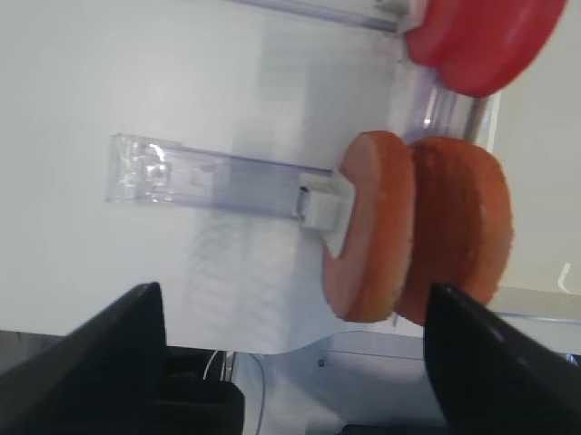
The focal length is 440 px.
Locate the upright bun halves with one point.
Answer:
[413, 227]

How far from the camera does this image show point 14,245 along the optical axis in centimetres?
26.4

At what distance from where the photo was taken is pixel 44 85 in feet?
0.80

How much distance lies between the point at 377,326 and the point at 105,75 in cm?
22.9

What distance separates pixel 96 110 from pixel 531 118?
0.836 feet

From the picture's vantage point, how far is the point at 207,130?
0.26m

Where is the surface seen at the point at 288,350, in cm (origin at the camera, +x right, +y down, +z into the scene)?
(-0.2, 10.3, 29.9)

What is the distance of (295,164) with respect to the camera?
10.47 inches

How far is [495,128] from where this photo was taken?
272 mm

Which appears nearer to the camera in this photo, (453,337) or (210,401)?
(453,337)

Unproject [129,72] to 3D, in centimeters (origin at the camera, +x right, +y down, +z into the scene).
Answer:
(-8.9, -6.9, 24.6)

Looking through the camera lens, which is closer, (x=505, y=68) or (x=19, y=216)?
(x=505, y=68)

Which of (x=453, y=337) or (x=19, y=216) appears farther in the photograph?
(x=19, y=216)

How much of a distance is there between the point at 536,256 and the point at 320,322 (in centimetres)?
15.0

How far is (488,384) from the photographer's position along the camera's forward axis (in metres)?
0.09

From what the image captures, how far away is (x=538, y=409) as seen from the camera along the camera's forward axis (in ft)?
0.22

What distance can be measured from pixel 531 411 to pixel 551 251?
265 mm

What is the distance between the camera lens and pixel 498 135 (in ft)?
0.90
